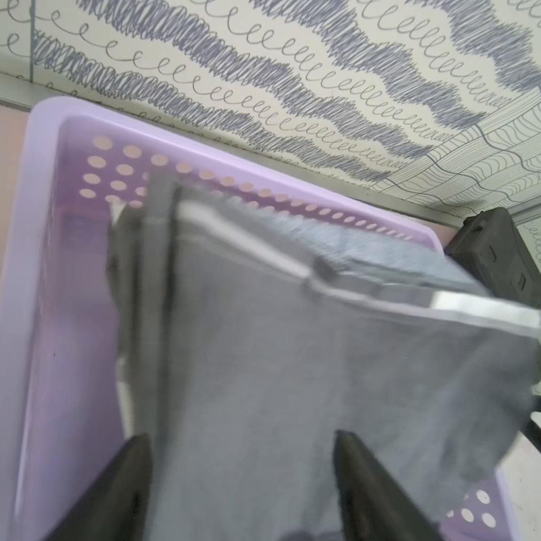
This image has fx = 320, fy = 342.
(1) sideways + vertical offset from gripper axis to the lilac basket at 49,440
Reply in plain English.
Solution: It's 100 mm to the left and 57 mm down.
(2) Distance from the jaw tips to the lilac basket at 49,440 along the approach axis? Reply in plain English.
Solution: 47 mm from the fingertips.
